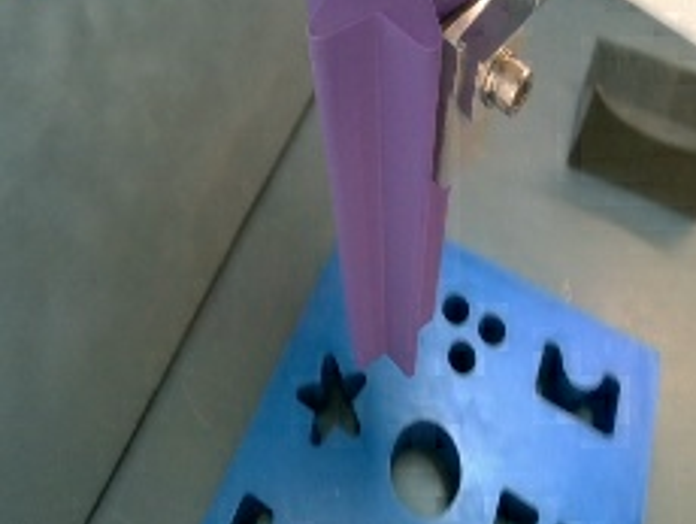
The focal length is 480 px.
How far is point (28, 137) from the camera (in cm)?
30.9
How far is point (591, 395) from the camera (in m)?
0.315
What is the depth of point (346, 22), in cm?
10.7
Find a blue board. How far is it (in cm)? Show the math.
Position in the image: (534, 416)
Opposite edges: (255, 419), (652, 419)
Size in the image = 652 - 255 = 397 px
Real size: about 25.0 cm
Distance from the camera = focal length * real size / size in the image = 480 * 25.0 / 397 = 30.2 cm
